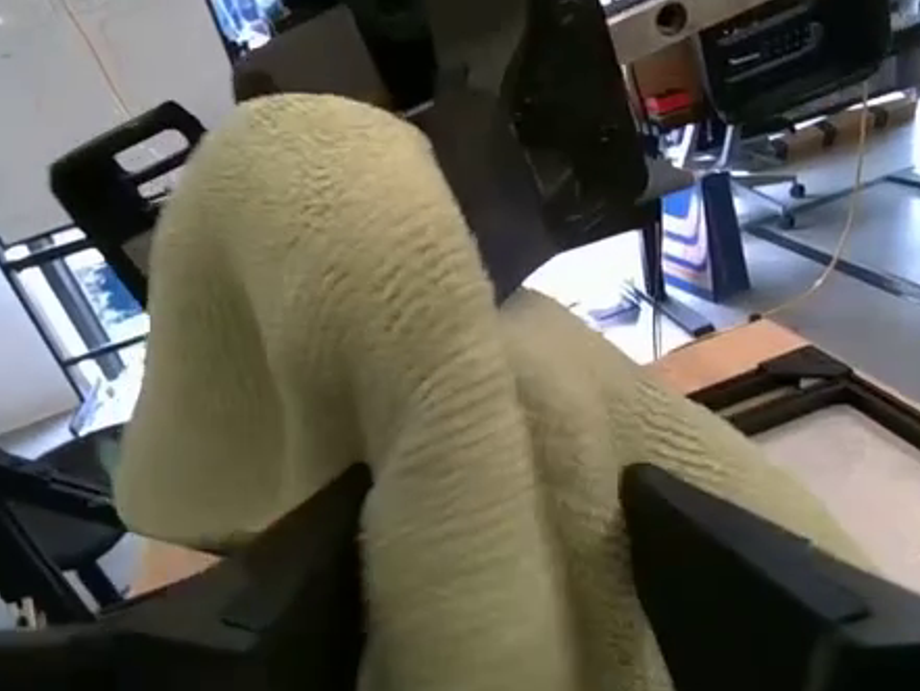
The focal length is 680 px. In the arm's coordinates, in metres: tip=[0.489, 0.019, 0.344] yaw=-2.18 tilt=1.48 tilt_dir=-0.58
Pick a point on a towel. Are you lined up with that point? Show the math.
Towel: at (455, 518)
Spot straight below the gripper: (508, 491)
Gap right in the picture: about -0.005 m
Gap up in the picture: about -0.022 m
Picture right, in the arm's axes = (cos(yaw), sin(yaw)) = (cos(-2.18), sin(-2.18)) = (-0.572, -0.820)
Picture up, in the arm's axes = (-sin(yaw), cos(yaw)) = (0.820, -0.572)
Move = gap right * picture right + gap up * picture up = -0.005 * (-0.572, -0.820) + (-0.022) * (0.820, -0.572) = (-0.015, 0.017) m
New position = tip + move = (0.489, 0.019) + (-0.015, 0.017) = (0.474, 0.036) m
Length of the move = sqrt((-0.015)^2 + 0.017^2) = 0.023 m
Lined up (within 0.02 m)? 0.023 >= 0.02, so no
